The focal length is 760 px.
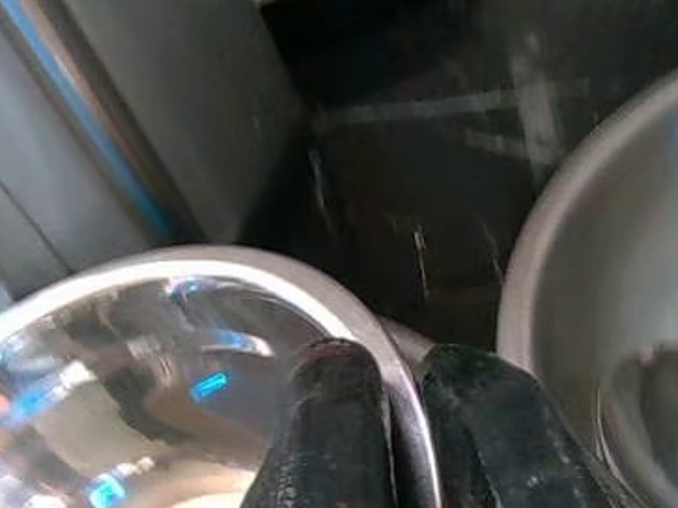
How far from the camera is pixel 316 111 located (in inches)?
12.32

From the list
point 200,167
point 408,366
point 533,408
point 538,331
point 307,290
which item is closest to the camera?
point 533,408

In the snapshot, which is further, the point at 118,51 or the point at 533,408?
the point at 118,51

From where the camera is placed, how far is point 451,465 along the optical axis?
0.072 m

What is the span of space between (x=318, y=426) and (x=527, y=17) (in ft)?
0.901

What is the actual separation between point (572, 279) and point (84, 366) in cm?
10.3

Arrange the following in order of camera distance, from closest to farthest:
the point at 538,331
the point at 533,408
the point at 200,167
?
the point at 533,408
the point at 538,331
the point at 200,167

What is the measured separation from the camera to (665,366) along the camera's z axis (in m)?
0.135

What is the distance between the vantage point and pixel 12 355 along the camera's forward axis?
15.1 centimetres

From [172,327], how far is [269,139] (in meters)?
0.155

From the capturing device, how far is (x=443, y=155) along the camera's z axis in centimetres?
26.1

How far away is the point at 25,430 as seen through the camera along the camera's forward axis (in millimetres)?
156

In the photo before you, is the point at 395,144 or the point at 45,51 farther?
the point at 395,144

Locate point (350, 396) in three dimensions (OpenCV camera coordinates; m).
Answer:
(0.001, 0.015, 0.077)

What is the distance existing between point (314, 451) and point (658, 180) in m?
0.128

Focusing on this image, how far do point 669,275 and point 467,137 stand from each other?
0.126 m

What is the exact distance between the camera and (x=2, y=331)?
0.496 feet

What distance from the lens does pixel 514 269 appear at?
0.157m

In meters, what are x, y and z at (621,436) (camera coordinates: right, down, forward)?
(0.050, 0.032, 0.131)

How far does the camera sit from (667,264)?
0.493ft

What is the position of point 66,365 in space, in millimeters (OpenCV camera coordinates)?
(-57, 23, 153)

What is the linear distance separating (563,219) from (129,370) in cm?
9.8

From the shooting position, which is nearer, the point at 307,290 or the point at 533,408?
the point at 533,408
